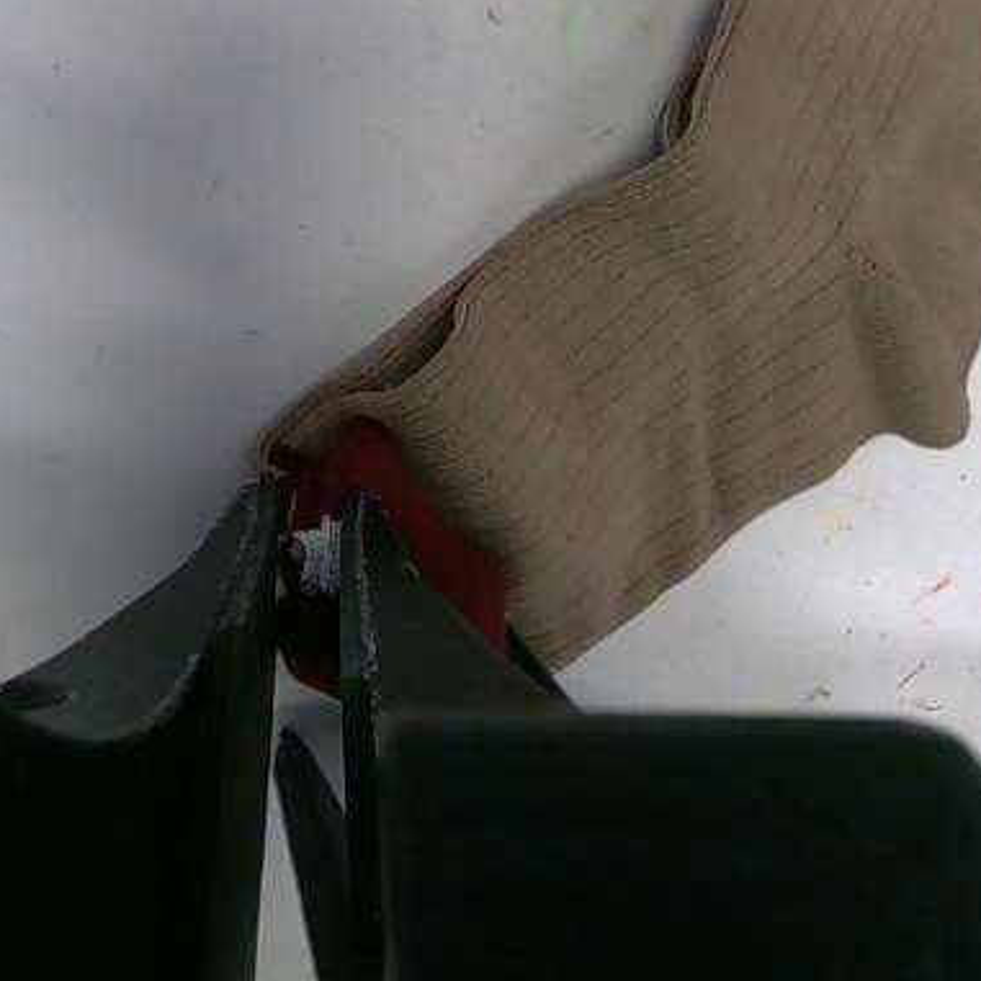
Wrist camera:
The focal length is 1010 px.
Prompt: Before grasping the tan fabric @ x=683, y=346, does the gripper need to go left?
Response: no

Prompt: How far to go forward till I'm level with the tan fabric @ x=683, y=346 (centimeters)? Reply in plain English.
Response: The remaining forward travel before the fingers are even with the tan fabric @ x=683, y=346 is 3.2 centimeters.

